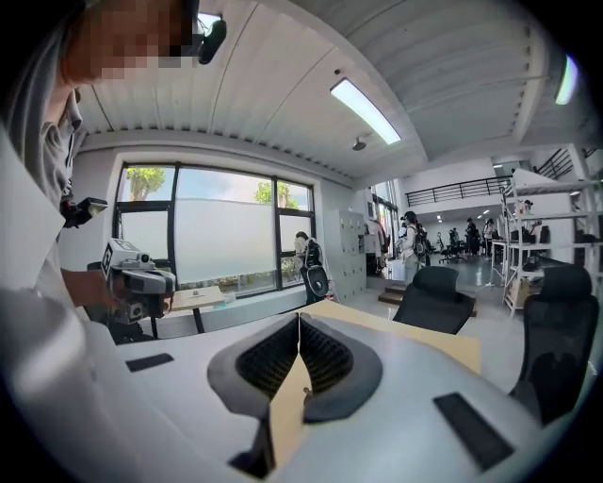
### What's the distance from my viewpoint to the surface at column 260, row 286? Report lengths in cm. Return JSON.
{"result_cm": 251}

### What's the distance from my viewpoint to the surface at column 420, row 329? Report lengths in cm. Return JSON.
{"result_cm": 52}

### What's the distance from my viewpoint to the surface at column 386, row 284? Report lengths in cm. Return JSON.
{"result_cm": 293}

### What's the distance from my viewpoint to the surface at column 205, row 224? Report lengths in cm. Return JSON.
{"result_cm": 198}

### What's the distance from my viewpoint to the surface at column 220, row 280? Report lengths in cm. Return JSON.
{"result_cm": 210}

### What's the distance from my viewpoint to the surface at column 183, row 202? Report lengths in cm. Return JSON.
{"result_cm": 177}

